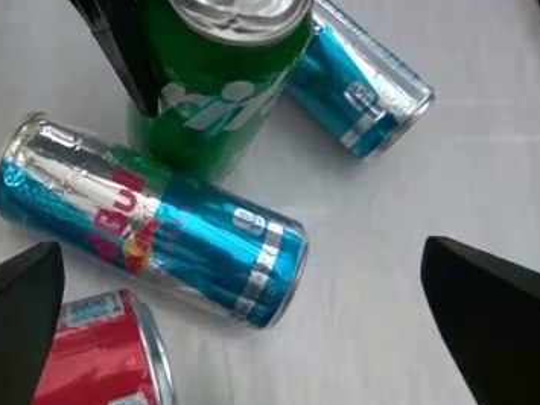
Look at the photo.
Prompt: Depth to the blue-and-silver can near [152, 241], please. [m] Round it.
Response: 0.20 m

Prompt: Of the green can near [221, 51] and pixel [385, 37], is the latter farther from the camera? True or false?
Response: True

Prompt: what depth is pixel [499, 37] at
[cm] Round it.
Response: 37 cm

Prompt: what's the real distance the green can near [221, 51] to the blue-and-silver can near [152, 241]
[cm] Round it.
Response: 8 cm

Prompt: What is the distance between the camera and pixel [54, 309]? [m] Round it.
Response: 0.09 m

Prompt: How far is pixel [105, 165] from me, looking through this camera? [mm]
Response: 200 mm

